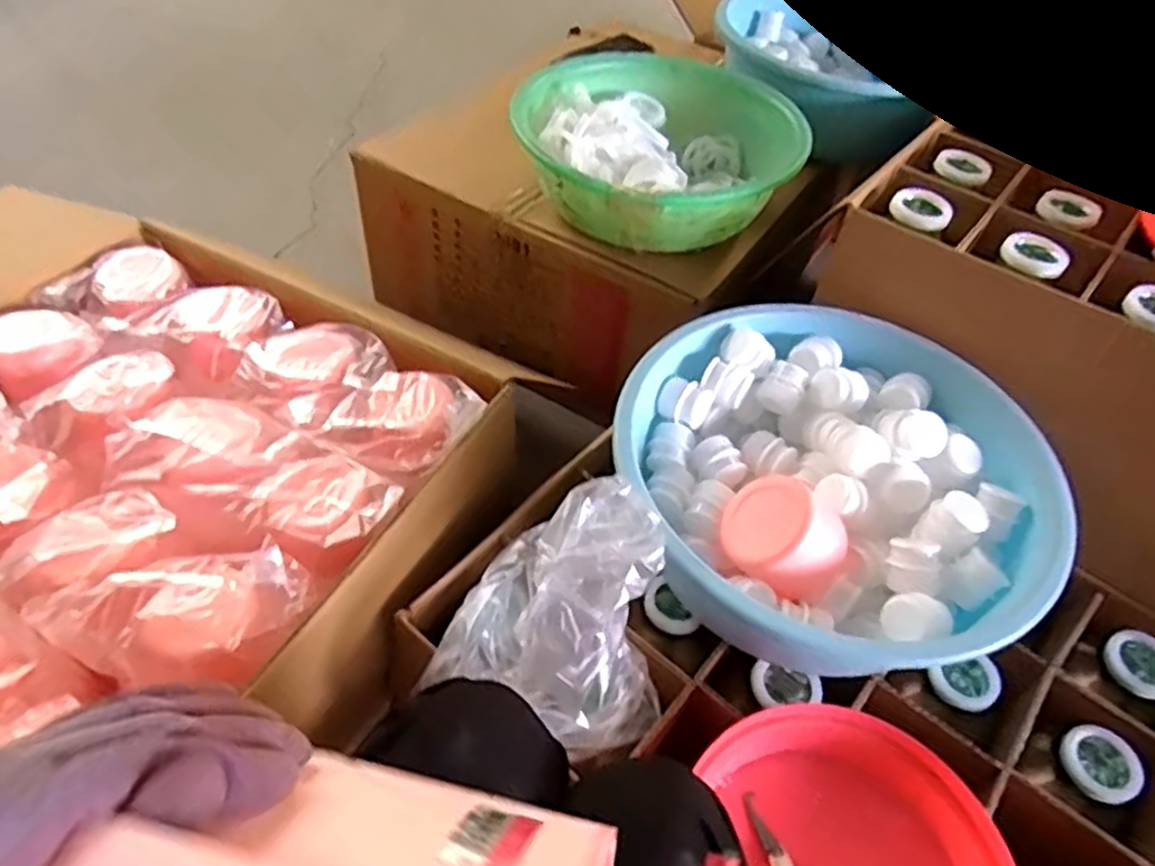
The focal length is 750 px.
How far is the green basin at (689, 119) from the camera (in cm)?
94.6
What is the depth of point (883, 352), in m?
0.625
